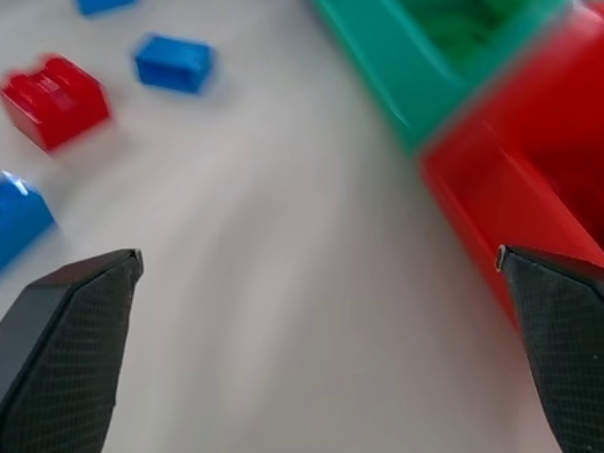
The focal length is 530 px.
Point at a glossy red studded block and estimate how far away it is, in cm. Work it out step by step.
Position in the image: (54, 102)
Edges: (12, 122), (91, 77)
Span in the image = √((91 − 12)² + (122 − 77)²) = 91 px
True span ≈ 3.9 cm
Depth = focal length × true span ÷ span in the image = 530 × 3.9 ÷ 91 = 22.7 cm
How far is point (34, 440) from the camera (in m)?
0.061
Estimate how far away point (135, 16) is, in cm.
28.5
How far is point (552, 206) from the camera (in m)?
0.141
